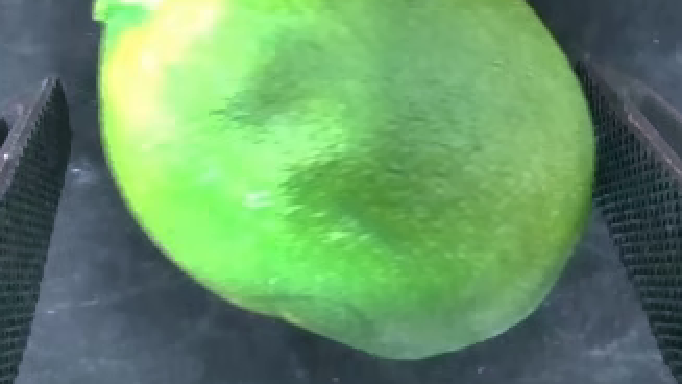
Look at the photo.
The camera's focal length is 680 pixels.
The green lemon-shaped fruit at (336, 120) lies at roughly 2.9 in from the camera.
The spot at pixel (167, 136) lies at roughly 3.0 in from the camera.
The spot at pixel (84, 115) lies at roughly 5.1 in from the camera.
